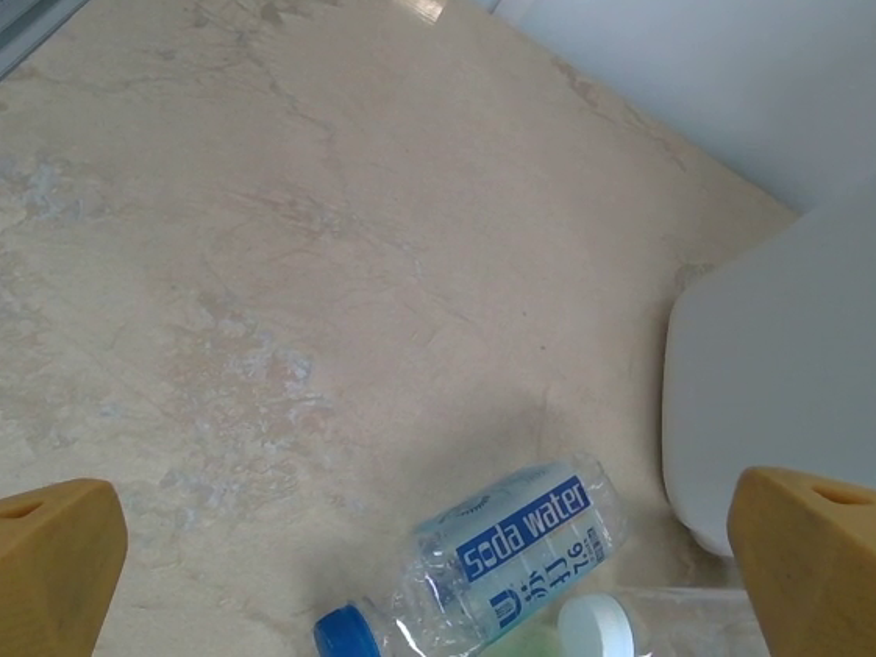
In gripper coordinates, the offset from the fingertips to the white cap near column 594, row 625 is 8.5 cm to the right, 20.7 cm down and 12.0 cm forward.
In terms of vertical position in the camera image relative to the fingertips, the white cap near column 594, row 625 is further down.
